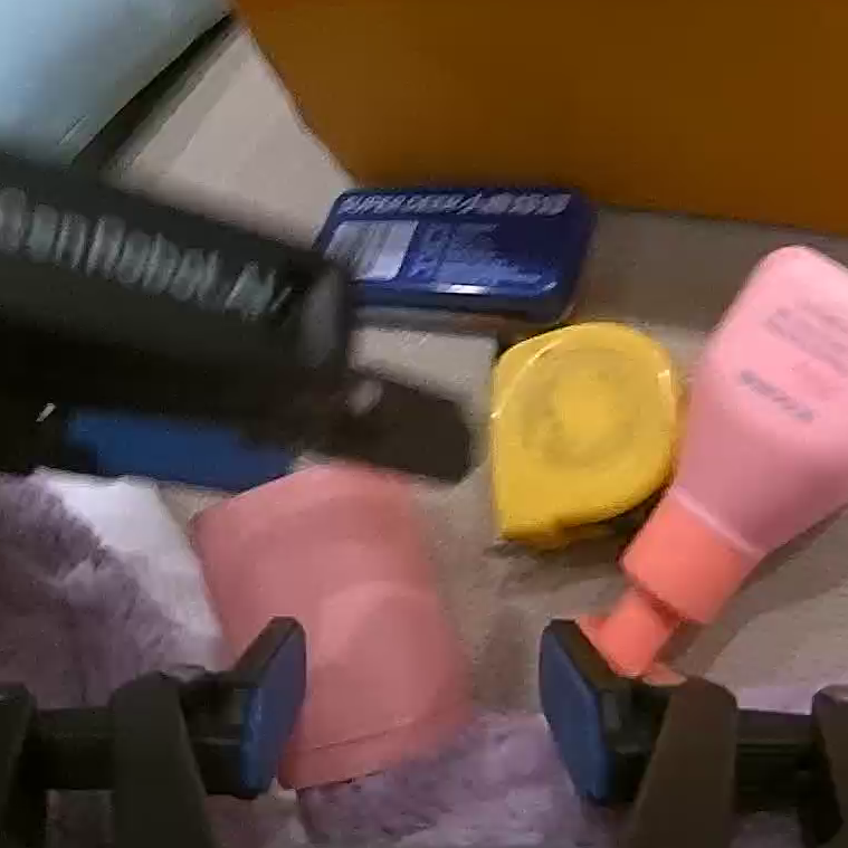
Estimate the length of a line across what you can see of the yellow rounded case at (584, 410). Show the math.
Real size ≈ 5.8 cm
Edges: (584, 321), (584, 541)
Size in the image = 541 - 321 = 220 px
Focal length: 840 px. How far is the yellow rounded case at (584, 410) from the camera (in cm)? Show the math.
Distance from the camera = focal length · real size / size in the image = 840 · 5.8 / 220 = 22.1 cm
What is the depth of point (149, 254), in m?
0.085
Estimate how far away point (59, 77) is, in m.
0.359
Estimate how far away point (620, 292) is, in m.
0.243
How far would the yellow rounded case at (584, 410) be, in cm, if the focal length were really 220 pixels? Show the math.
Distance from the camera = focal length · real size / size in the image = 220 · 5.8 / 220 = 5.8 cm
